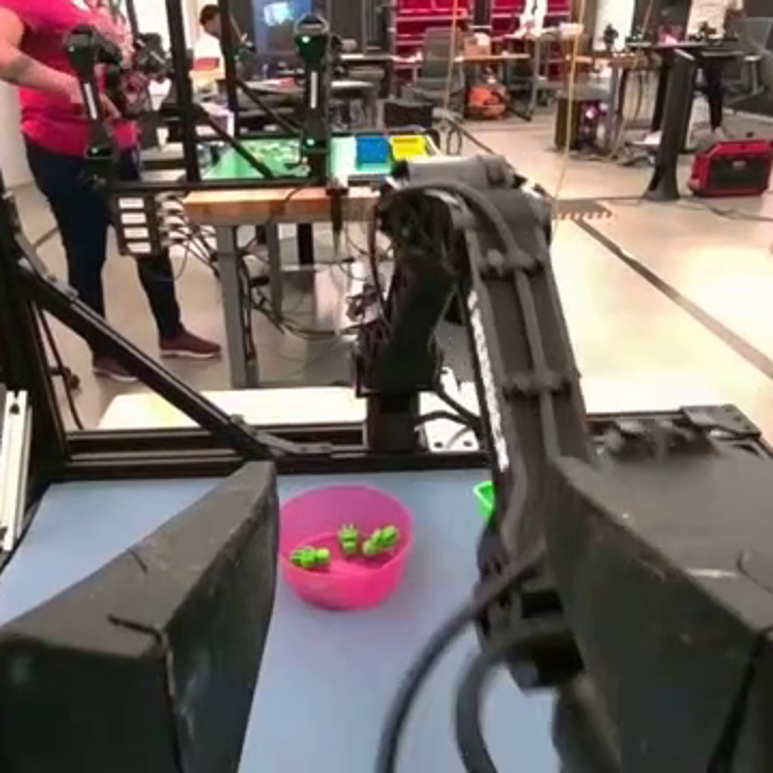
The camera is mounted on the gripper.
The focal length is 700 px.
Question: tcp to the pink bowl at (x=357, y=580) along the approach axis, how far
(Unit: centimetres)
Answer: 35.0 cm.

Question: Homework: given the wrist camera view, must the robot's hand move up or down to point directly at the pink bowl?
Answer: Down.

